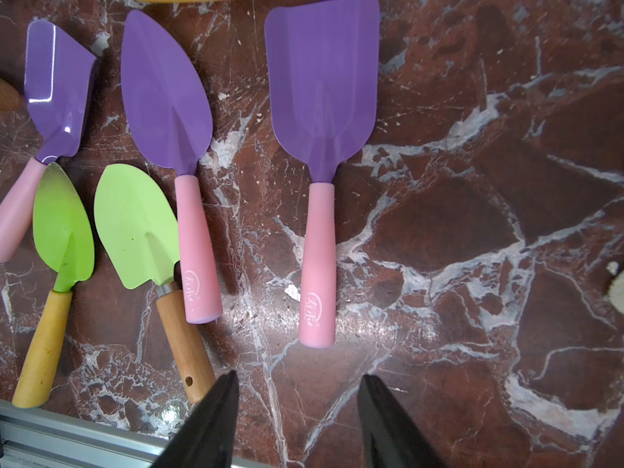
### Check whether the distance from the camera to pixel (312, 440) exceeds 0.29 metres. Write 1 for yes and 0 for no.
0

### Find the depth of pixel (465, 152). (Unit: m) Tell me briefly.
Around 0.174 metres.

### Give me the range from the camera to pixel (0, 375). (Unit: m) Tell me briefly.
Looks like 0.278 metres.

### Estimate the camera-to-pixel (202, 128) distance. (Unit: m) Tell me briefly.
It's roughly 0.196 metres from the lens.

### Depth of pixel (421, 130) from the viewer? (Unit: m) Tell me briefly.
Maybe 0.177 metres.

